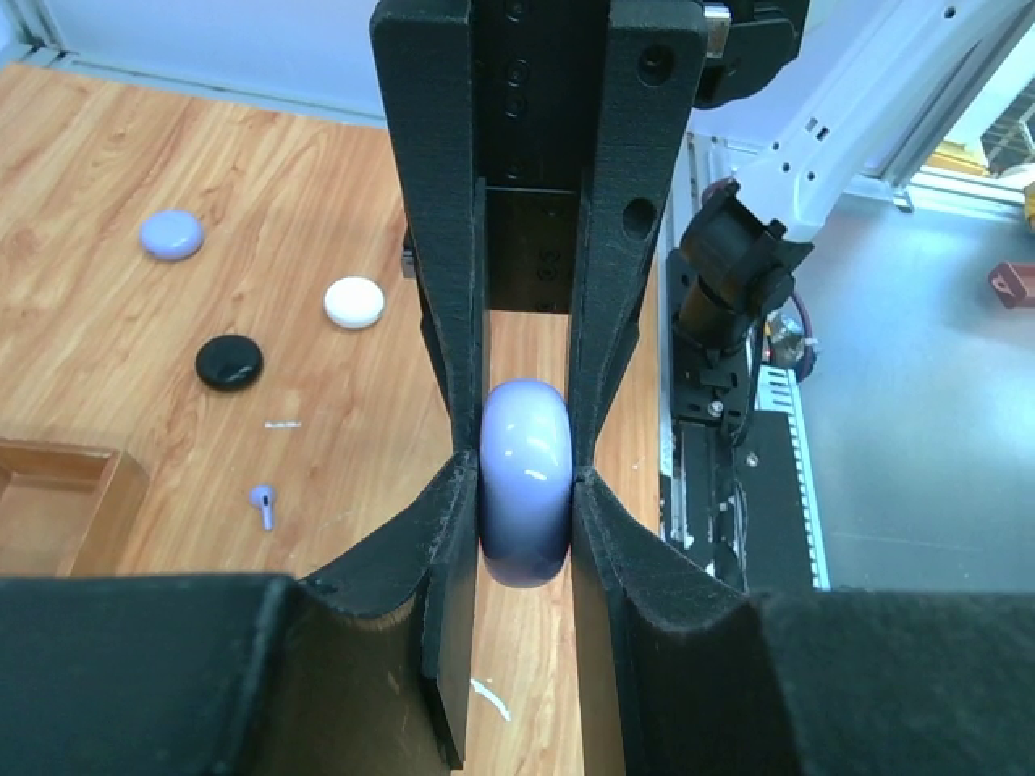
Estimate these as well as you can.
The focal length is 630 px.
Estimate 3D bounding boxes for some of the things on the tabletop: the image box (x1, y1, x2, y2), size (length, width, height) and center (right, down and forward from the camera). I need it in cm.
- black round object: [196, 335, 264, 391], [4.7, 4.3, 1.9], [-22.3, -1.6, 49.3] cm
- lavender round object: [141, 210, 204, 262], [4.6, 4.4, 2.1], [-30.2, -13.0, 55.6] cm

